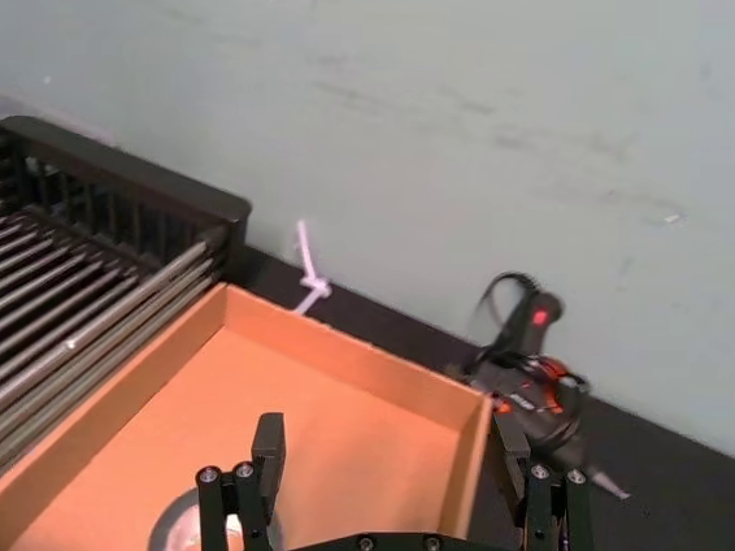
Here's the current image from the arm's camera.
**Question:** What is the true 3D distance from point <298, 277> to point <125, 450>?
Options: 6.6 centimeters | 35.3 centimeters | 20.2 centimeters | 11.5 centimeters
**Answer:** 20.2 centimeters

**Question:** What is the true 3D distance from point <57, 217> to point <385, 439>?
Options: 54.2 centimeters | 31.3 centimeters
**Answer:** 31.3 centimeters

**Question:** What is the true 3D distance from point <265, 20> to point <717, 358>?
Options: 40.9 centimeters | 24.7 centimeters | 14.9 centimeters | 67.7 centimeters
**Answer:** 40.9 centimeters

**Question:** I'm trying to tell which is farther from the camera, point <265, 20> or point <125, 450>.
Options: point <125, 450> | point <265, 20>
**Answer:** point <265, 20>

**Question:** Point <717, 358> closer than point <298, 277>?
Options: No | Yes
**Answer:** Yes

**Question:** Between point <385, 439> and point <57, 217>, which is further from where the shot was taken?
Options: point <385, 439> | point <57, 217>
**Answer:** point <57, 217>

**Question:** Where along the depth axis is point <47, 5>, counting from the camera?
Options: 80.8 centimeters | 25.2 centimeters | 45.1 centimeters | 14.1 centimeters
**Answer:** 45.1 centimeters

